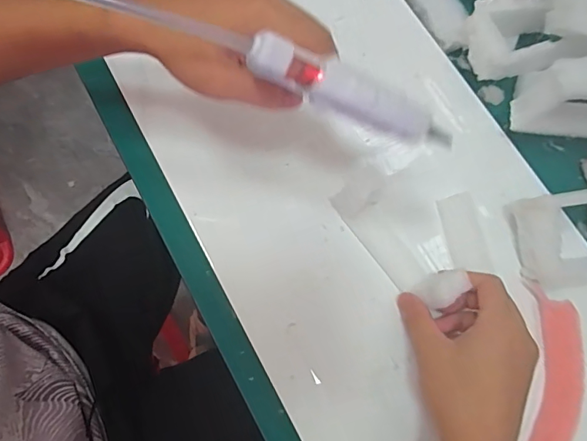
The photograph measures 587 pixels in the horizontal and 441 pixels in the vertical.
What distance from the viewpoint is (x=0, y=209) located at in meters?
1.119

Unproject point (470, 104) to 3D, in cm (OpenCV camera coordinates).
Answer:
(16.4, -11.0, 47.2)

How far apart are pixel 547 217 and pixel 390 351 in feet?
0.526

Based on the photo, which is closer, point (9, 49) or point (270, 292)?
point (9, 49)

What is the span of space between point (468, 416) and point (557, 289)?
0.183 m

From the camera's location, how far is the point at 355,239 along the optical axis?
1.357 feet

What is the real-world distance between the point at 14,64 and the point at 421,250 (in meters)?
0.360

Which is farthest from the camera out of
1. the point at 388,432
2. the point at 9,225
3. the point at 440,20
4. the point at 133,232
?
the point at 9,225

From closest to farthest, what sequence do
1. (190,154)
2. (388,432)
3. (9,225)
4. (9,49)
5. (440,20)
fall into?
(9,49) → (388,432) → (190,154) → (440,20) → (9,225)

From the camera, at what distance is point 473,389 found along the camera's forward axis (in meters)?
0.310

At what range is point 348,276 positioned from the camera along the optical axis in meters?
0.403

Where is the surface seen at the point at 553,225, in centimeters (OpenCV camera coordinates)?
(19.7, 0.4, 39.1)

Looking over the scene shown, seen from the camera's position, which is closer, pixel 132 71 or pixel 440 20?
pixel 132 71

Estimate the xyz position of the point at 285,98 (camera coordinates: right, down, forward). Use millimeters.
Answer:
(-7, -81, 314)

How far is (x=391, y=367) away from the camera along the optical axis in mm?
387

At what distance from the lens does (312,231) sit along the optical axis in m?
0.411

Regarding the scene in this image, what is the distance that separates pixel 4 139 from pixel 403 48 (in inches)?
44.34

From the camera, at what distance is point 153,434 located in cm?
48.2

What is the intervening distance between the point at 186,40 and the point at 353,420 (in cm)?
30.5

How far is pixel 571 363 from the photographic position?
383mm

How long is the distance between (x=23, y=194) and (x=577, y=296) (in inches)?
47.28

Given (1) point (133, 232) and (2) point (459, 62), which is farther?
(1) point (133, 232)

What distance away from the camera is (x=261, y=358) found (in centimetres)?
37.6
